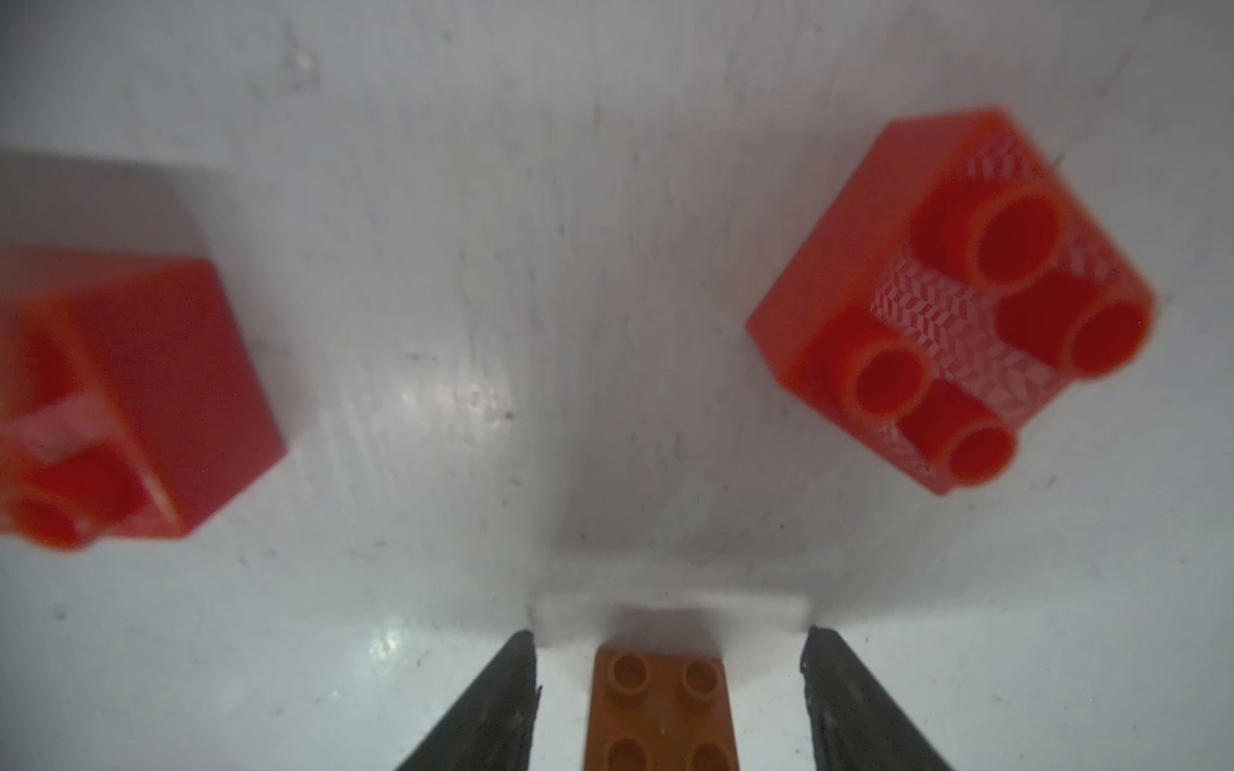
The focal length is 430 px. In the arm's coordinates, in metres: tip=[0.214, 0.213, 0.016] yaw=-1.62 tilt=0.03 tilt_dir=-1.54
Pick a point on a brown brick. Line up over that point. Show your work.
Brown brick: pixel (661, 707)
Where the gripper would land: (658, 624)
Error right in the image ≈ -0.001 m
Error up in the image ≈ -0.008 m
Image right, in the arm's axes = (cos(yaw), sin(yaw)) = (cos(-1.62), sin(-1.62)) = (-0.049, -0.999)
Image up, in the arm's axes = (-sin(yaw), cos(yaw)) = (0.999, -0.049)
Move = error right * image right + error up * image up = -0.001 * (-0.049, -0.999) + (-0.008) * (0.999, -0.049) = (-0.008, 0.001) m
New position = tip + move = (0.214, 0.213) + (-0.008, 0.001) = (0.206, 0.214) m
Distance to move = sqrt((-0.008)^2 + 0.001^2) = 0.008 m
Lined up to begin with (within 0.02 m)? 0.008 < 0.02, so yes
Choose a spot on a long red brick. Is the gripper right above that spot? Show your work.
Long red brick: pixel (134, 401)
Where the gripper would land: (658, 624)
Error right in the image ≈ -0.067 m
Error up in the image ≈ 0.064 m
Image right, in the arm's axes = (cos(yaw), sin(yaw)) = (cos(-1.62), sin(-1.62)) = (-0.049, -0.999)
Image up, in the arm's axes = (-sin(yaw), cos(yaw)) = (0.999, -0.049)
Move = error right * image right + error up * image up = -0.067 * (-0.049, -0.999) + 0.064 * (0.999, -0.049) = (0.067, 0.064) m
New position = tip + move = (0.214, 0.213) + (0.067, 0.064) = (0.281, 0.277) m
Distance to move = sqrt(0.067^2 + 0.064^2) = 0.093 m
Lined up (within 0.02 m)? 0.093 >= 0.02, so no
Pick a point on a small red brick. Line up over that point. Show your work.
Small red brick: pixel (954, 301)
Where the gripper would land: (658, 624)
Error right in the image ≈ 0.032 m
Error up in the image ≈ 0.075 m
Image right, in the arm's axes = (cos(yaw), sin(yaw)) = (cos(-1.62), sin(-1.62)) = (-0.049, -0.999)
Image up, in the arm's axes = (-sin(yaw), cos(yaw)) = (0.999, -0.049)
Move = error right * image right + error up * image up = 0.032 * (-0.049, -0.999) + 0.075 * (0.999, -0.049) = (0.073, -0.036) m
New position = tip + move = (0.214, 0.213) + (0.073, -0.036) = (0.287, 0.177) m
Distance to move = sqrt(0.073^2 + (-0.036)^2) = 0.081 m
Lined up to begin with (within 0.02 m)? 0.081 >= 0.02, so no
